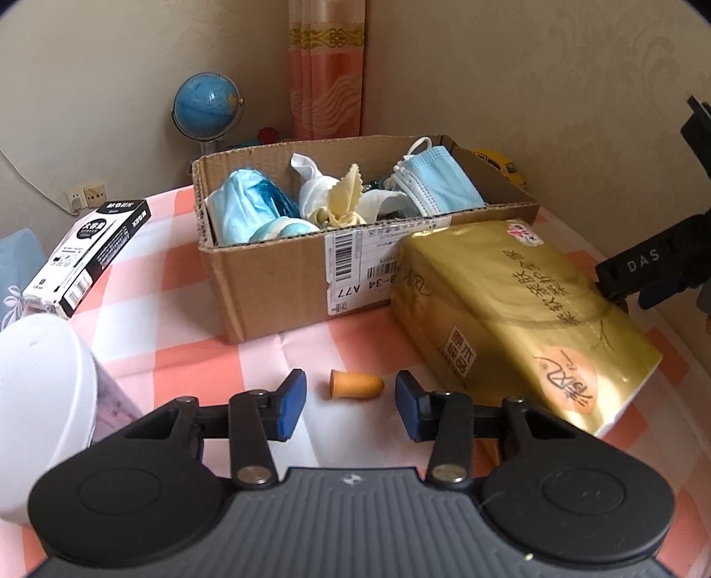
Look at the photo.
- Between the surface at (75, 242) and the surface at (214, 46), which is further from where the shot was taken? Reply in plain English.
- Out of the surface at (214, 46) and the surface at (75, 242), the one further from the camera is the surface at (214, 46).
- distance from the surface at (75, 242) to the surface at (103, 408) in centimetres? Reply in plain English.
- Measured in 3D, the distance from the surface at (75, 242) to the surface at (103, 408) is 23.5 cm.
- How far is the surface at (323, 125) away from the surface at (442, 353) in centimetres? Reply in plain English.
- Straight-line distance, the surface at (323, 125) to the surface at (442, 353): 71.9 cm.
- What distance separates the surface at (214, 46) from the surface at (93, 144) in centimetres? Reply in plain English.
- Taking depth into account, the surface at (214, 46) and the surface at (93, 144) are 52.7 cm apart.
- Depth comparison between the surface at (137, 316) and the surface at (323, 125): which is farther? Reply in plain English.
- Checking the surface at (137, 316) against the surface at (323, 125), the farther from the camera turns out to be the surface at (323, 125).
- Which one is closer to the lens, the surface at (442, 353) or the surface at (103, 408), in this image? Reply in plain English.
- Depth-wise, of the surface at (442, 353) and the surface at (103, 408), the nearer is the surface at (103, 408).
